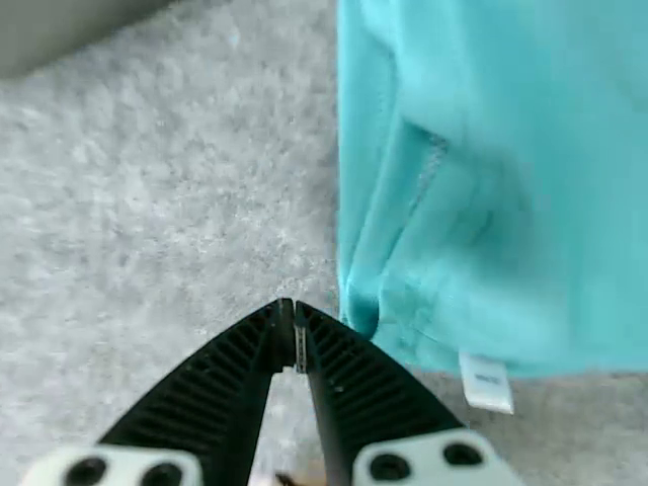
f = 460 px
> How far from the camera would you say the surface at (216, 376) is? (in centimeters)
About 9.7 cm from the camera.
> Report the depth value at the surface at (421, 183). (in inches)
Roughly 5.1 in from the viewpoint.
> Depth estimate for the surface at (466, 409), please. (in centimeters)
It's 17.9 cm away.
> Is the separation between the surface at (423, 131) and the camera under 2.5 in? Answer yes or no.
no
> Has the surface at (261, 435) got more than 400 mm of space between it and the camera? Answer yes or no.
no
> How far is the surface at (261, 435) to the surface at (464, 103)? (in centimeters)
About 14.3 cm.
